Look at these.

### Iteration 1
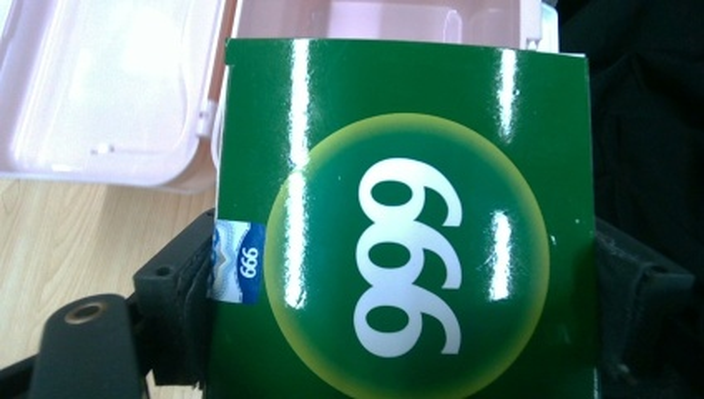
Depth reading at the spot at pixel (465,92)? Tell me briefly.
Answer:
It's about 7.5 cm away.
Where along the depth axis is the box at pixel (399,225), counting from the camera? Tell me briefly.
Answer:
It's roughly 7.2 cm from the lens.

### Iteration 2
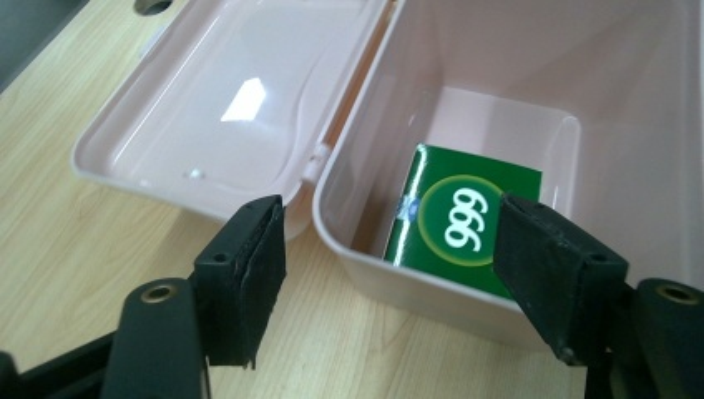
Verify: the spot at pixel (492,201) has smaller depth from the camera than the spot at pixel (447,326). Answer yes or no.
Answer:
yes
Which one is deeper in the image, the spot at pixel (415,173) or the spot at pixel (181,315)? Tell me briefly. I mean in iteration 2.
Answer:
The spot at pixel (415,173), it's more distant.
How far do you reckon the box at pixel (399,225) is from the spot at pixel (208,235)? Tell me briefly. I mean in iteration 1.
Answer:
About 4.0 cm.
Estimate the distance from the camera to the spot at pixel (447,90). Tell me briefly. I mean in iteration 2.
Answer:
I'd estimate 40.9 cm.
